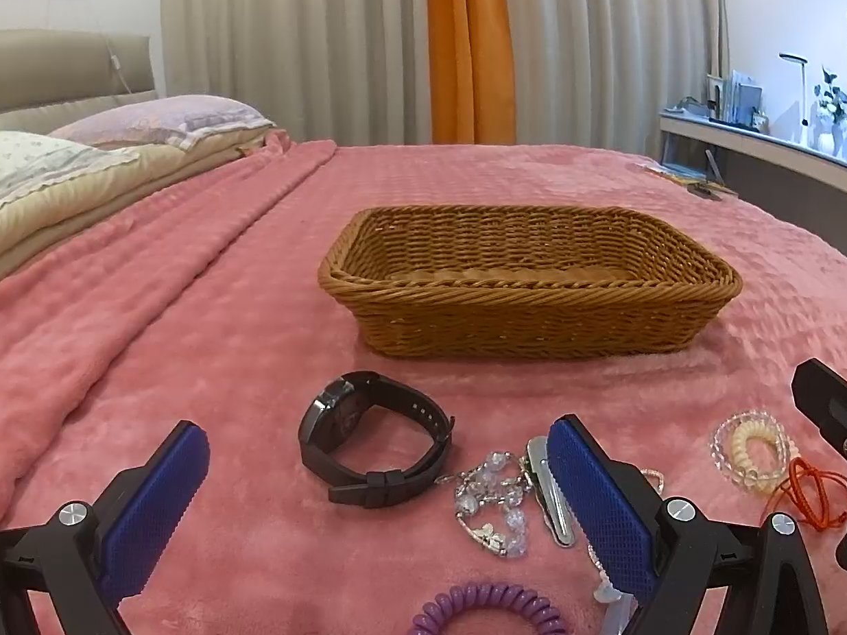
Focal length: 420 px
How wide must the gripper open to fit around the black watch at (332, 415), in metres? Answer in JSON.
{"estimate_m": 0.066}
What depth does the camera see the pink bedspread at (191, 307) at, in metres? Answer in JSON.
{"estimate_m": 0.348}
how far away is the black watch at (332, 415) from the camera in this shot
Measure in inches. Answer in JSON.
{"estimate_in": 7.3}
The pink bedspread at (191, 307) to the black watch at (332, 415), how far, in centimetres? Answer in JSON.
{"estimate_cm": 22.4}
